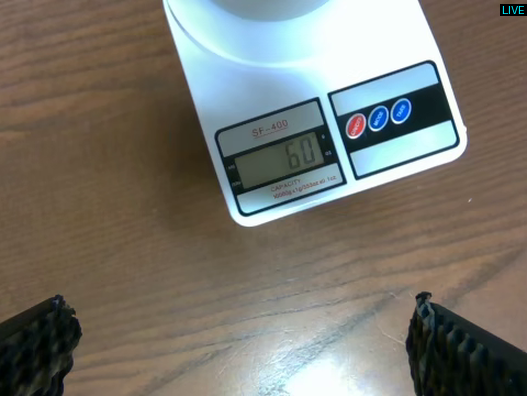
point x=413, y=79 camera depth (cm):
22.0
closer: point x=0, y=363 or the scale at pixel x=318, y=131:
point x=0, y=363
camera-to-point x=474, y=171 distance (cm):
23.5
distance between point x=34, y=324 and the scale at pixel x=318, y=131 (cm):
17.9
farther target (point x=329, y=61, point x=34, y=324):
point x=329, y=61
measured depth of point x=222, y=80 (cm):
21.9
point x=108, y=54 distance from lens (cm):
24.6
